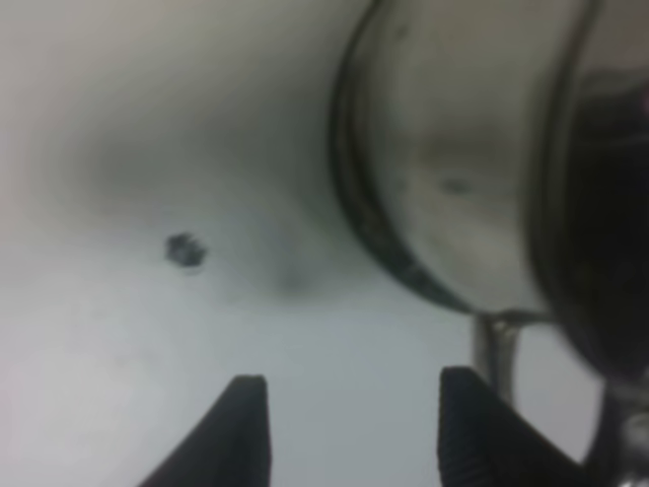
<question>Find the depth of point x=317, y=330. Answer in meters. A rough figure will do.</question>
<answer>Close to 0.16 m.</answer>
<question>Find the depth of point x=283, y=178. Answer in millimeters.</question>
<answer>152 mm.</answer>
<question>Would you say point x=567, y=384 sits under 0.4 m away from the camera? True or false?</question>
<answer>True</answer>
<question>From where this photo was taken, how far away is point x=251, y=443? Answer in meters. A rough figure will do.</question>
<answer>I'd estimate 0.10 m.</answer>
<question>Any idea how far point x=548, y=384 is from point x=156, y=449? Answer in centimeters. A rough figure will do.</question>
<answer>Just about 11 cm.</answer>
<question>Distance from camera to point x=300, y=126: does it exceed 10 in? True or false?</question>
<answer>False</answer>
